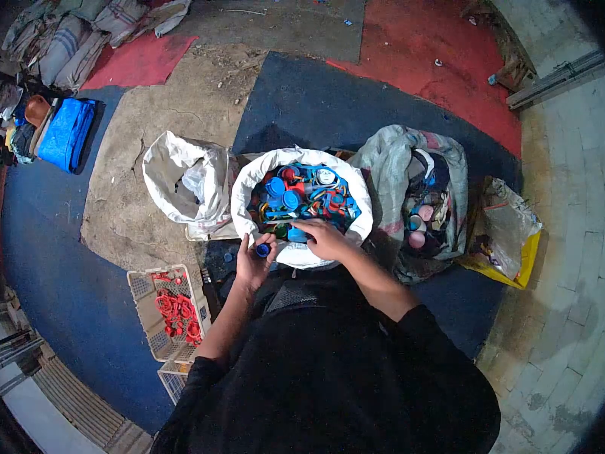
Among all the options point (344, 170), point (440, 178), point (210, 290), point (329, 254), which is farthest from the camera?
point (210, 290)

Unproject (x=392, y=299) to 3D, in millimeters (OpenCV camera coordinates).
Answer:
(191, 154, 451)

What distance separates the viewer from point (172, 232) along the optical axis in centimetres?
135.8

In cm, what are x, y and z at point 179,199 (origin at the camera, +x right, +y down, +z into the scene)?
(-41.4, -9.3, 69.9)

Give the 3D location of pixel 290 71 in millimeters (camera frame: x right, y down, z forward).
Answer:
(-71, -1085, 1353)

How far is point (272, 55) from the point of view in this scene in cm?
135.1

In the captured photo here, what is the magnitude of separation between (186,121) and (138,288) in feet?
3.636

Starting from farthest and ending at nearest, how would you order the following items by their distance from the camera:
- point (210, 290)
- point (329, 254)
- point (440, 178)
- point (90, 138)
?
point (90, 138) → point (210, 290) → point (440, 178) → point (329, 254)

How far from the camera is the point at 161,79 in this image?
1258mm

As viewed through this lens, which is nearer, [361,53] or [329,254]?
[329,254]

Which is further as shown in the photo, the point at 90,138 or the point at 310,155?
the point at 90,138

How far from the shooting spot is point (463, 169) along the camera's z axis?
71.3 cm

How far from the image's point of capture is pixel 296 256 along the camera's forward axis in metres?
0.632

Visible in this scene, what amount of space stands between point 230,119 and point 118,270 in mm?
1430

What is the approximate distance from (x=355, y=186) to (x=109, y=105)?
2010mm

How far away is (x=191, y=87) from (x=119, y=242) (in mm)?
1242

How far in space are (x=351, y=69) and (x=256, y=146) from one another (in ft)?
3.007

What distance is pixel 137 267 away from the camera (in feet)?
4.573

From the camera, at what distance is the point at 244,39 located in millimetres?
1316

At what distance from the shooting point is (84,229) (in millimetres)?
1316

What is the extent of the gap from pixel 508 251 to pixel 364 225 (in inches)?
35.57

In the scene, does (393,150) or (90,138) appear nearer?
(393,150)

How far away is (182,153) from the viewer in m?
0.678
